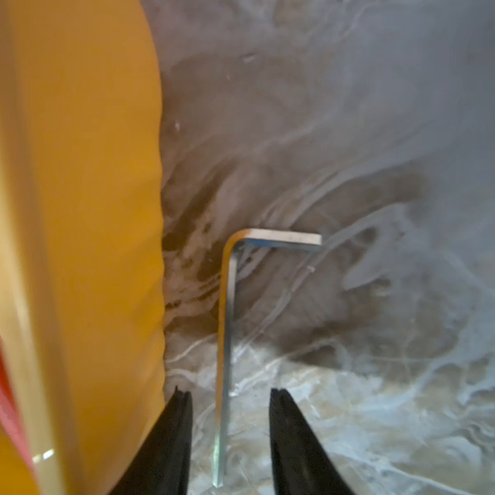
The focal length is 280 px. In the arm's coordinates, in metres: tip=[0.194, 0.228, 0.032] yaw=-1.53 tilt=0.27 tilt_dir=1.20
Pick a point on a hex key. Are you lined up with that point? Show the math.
Hex key: at (224, 342)
Where the gripper would land: (246, 361)
Gap right in the picture ≈ -0.009 m
Gap up in the picture ≈ 0.007 m
Picture right, in the arm's axes = (cos(yaw), sin(yaw)) = (cos(-1.53), sin(-1.53)) = (0.041, -0.999)
Picture up, in the arm's axes = (-sin(yaw), cos(yaw)) = (0.999, 0.041)
Move = gap right × picture right + gap up × picture up = -0.009 × (0.041, -0.999) + 0.007 × (0.999, 0.041) = (0.007, 0.009) m
Target = tip + move = (0.194, 0.228) + (0.007, 0.009) = (0.201, 0.237) m
Distance to move = √(0.007² + 0.009²) = 0.011 m
Lined up (within 0.02 m)? 0.011 < 0.02, so yes
